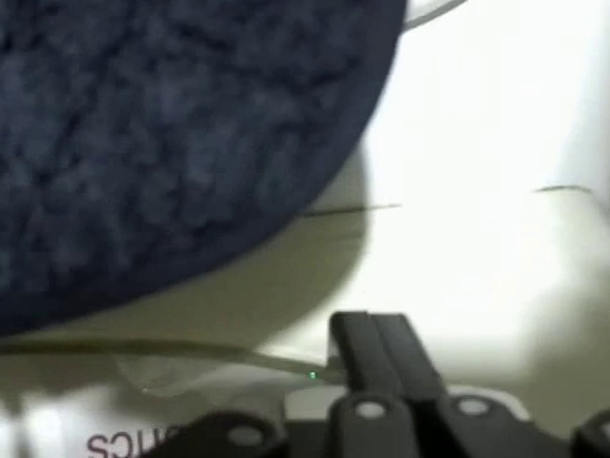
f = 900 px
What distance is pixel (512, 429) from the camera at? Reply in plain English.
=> The image puts pixel (512, 429) at a depth of 12.7 cm.
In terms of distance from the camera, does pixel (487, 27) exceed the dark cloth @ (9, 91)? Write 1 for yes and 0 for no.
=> 1
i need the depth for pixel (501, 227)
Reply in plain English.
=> The distance from the camera to pixel (501, 227) is 23.1 cm.
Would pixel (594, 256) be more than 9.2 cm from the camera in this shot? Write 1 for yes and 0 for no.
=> 1
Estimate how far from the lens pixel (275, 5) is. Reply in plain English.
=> Measured from the camera, pixel (275, 5) is 9.7 cm away.
